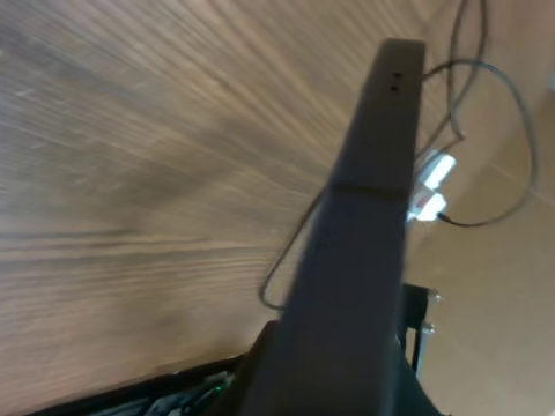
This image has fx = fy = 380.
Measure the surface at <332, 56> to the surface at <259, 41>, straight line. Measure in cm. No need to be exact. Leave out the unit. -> 8
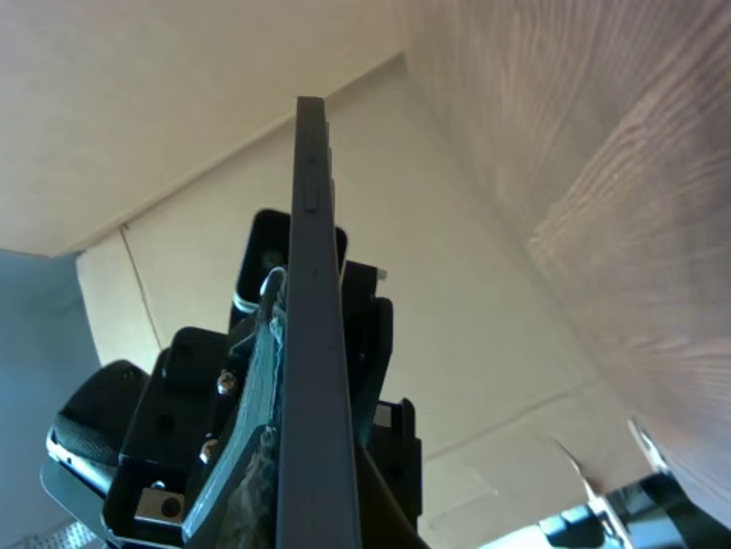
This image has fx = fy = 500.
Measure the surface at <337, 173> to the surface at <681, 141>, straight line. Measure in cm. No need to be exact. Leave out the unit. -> 64
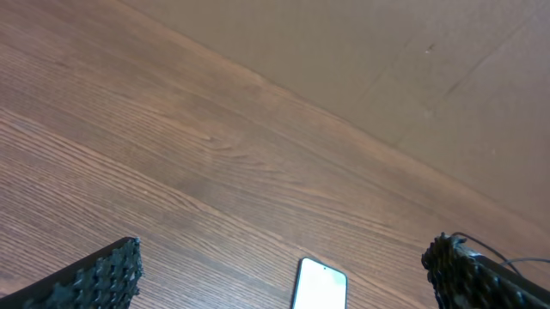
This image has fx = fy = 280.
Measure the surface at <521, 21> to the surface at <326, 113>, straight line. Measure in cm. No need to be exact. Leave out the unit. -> 39
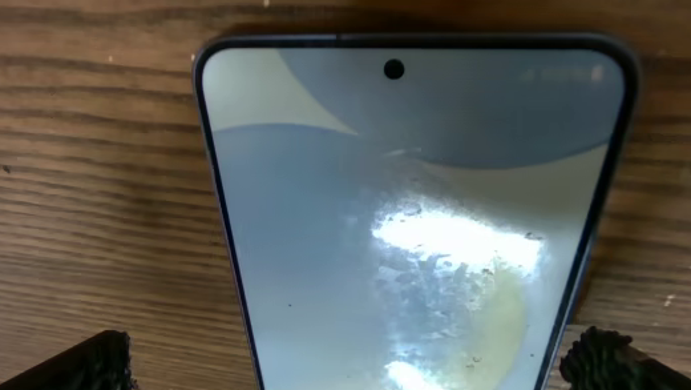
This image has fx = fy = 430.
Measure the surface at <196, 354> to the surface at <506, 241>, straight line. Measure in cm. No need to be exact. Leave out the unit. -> 10
